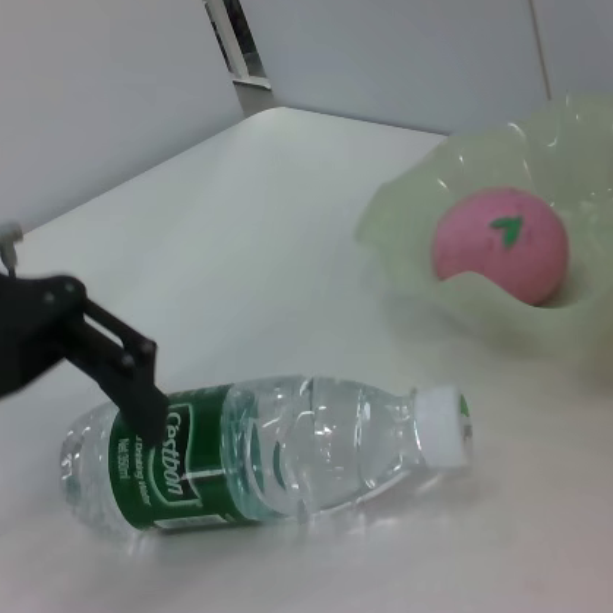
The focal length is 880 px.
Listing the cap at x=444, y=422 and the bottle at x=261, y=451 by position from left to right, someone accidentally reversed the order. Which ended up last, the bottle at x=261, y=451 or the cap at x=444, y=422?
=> the bottle
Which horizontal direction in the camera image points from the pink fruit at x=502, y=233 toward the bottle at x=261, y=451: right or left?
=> left
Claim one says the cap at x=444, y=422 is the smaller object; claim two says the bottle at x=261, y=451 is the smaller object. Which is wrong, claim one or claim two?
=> claim two
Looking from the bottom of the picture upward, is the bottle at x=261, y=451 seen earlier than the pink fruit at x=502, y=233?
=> yes
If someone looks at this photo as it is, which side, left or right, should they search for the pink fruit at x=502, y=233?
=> right
